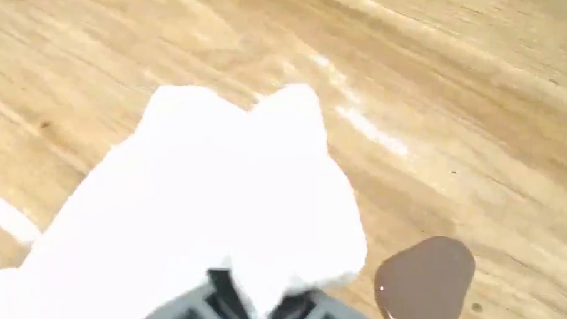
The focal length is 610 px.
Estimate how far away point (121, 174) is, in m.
0.131
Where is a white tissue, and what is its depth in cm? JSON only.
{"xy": [214, 184], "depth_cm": 12.1}
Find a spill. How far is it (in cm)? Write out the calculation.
Position in the image: (420, 287)
Opposite edges: (377, 269), (465, 297)
Apparent span = √((465 − 377)² + (297 − 269)²) = 92 px
Real span ≈ 2.5 cm
Distance from the camera = focal length × real span ÷ apparent span = 610 × 2.5 ÷ 92 = 16.6 cm
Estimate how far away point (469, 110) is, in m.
0.220
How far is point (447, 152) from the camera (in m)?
0.204
